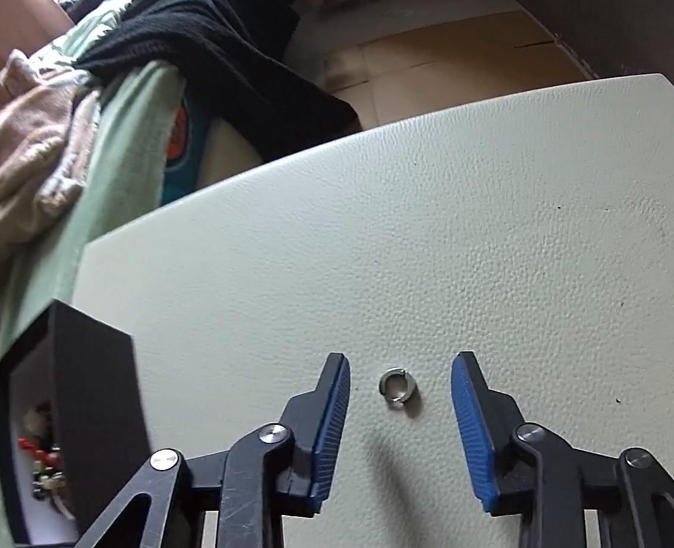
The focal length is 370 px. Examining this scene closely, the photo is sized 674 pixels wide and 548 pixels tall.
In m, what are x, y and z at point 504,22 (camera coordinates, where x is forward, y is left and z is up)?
(0.818, -0.458, 0.745)

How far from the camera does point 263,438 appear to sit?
0.079 metres

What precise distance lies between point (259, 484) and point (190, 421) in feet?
0.342

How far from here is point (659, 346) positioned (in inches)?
3.57

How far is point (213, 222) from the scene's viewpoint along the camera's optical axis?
7.73 inches

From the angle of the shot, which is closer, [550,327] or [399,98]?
[550,327]

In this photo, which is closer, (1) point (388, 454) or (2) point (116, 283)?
(1) point (388, 454)

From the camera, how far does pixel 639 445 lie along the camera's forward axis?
82 mm

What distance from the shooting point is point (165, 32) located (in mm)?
426

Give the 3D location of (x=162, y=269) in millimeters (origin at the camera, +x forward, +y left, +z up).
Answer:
(197, 101, 2)

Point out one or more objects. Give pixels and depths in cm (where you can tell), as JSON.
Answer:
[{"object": "box", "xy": [87, 416]}, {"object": "floor", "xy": [453, 56], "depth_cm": 81.5}, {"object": "table", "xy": [512, 248], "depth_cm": 12.9}, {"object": "small silver ring", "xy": [397, 387]}]

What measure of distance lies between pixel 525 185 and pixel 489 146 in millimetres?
28

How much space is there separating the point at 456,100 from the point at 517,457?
0.834m

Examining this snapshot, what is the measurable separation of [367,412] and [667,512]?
0.102 metres

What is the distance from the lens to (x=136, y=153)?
35.3 centimetres

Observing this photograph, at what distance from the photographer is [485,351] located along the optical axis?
11.8 centimetres

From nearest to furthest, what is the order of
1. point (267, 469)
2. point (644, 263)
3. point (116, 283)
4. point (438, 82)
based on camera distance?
point (267, 469)
point (644, 263)
point (116, 283)
point (438, 82)

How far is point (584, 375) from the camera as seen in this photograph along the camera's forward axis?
10.0 cm
